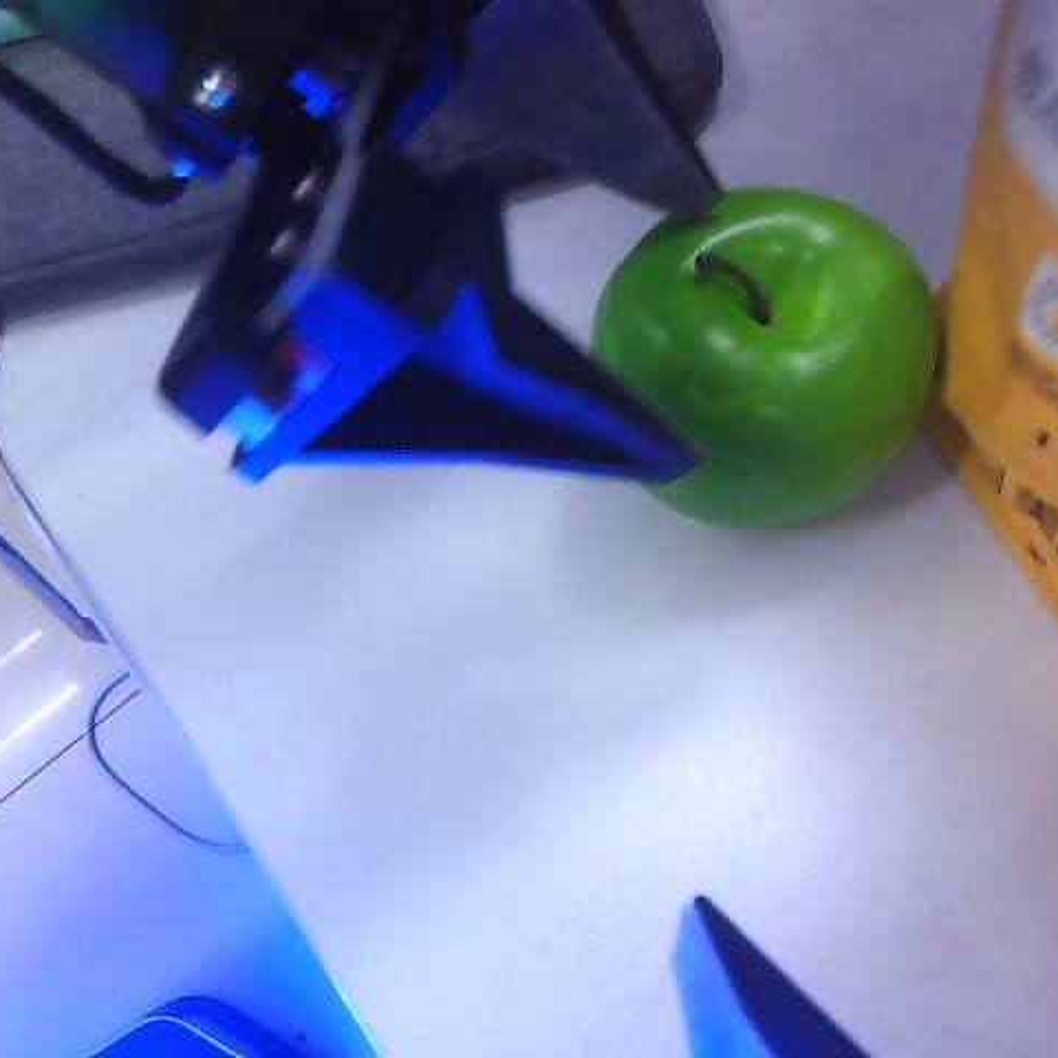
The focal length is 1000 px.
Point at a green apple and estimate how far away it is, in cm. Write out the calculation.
Location: (770, 320)
Opposite edges: (714, 209), (841, 502)
Apparent span = sqrt((841 - 714)**2 + (502 - 209)**2) = 319 px
Physical span ~ 7.5 cm
Distance from the camera = focal length * physical span / apparent span = 1000 * 7.5 / 319 = 23.5 cm
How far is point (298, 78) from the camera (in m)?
0.161
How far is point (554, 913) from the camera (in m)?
0.244
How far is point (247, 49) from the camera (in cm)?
15.7
